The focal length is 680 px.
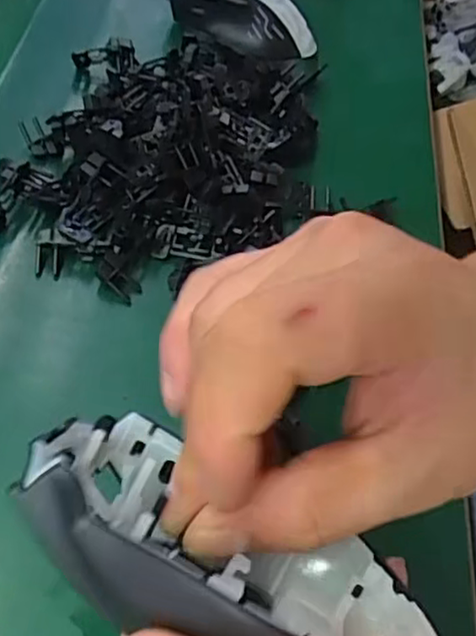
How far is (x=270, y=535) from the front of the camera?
0.614ft

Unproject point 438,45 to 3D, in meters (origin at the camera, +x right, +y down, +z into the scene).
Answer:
(0.335, -0.460, 1.167)

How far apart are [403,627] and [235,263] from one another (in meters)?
0.12

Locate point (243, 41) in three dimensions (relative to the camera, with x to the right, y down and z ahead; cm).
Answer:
(0.3, -19.0, 46.3)

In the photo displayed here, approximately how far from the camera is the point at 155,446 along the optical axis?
0.21 metres

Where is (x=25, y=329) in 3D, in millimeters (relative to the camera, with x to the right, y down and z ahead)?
(-110, 6, 339)

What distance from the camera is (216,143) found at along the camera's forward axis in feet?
1.31

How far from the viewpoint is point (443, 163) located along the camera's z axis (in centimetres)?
94.3

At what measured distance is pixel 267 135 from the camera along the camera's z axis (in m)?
0.42

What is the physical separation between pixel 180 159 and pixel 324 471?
0.808 feet

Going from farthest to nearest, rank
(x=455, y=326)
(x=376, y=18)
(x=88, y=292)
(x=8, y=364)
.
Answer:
(x=376, y=18), (x=88, y=292), (x=8, y=364), (x=455, y=326)

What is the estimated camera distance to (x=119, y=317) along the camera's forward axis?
1.168 feet

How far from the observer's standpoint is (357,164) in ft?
1.78

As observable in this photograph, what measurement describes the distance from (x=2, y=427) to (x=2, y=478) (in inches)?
0.98

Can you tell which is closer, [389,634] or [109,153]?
[389,634]

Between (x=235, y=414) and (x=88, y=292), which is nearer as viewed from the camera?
(x=235, y=414)

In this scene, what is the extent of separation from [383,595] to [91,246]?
237 millimetres

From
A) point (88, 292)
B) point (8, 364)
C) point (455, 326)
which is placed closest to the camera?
point (455, 326)

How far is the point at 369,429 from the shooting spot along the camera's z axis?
197 millimetres

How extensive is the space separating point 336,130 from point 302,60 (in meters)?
0.06

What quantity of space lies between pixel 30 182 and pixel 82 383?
124 mm

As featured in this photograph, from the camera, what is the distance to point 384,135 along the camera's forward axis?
1.729 feet

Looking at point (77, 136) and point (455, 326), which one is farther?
point (77, 136)
